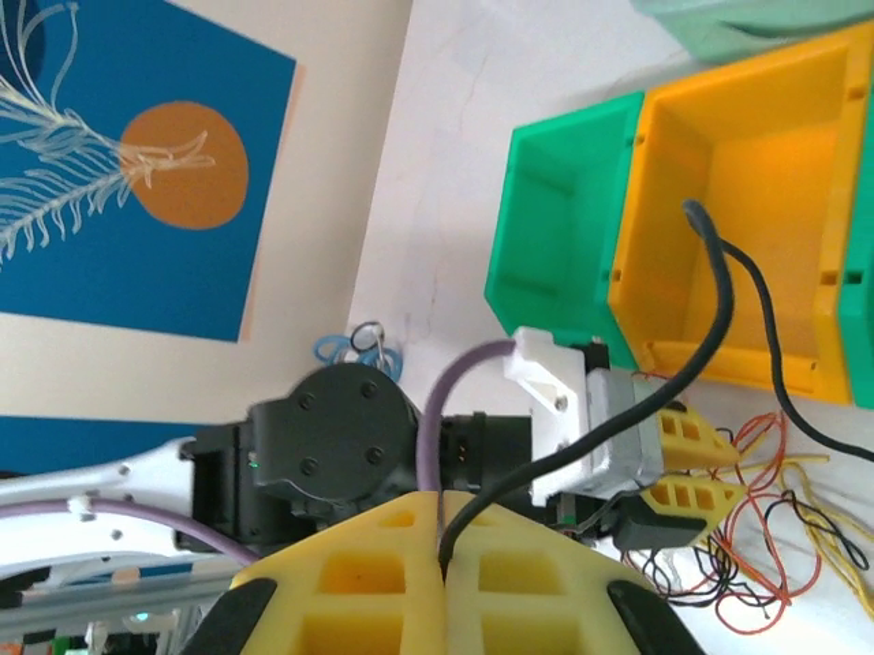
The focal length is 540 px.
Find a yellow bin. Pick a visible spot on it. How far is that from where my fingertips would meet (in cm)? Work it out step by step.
Where the fingertips would meet: pixel (442, 519), depth: about 9.4 cm
Yellow bin: pixel (754, 137), depth: about 35.1 cm
Forward = object depth - fingertip depth = 35.1 - 9.4 = 25.7 cm
Right of the fingertips: about 21.0 cm
Down from the fingertips: about -16.0 cm
Straight-line distance = sqrt(forward^2 + right^2 + down^2) = sqrt(25.7^2 + 21.0^2 + (-16.0)^2) = 36.8 cm
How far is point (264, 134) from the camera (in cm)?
74.5
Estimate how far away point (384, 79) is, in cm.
83.6
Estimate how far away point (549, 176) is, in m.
0.452
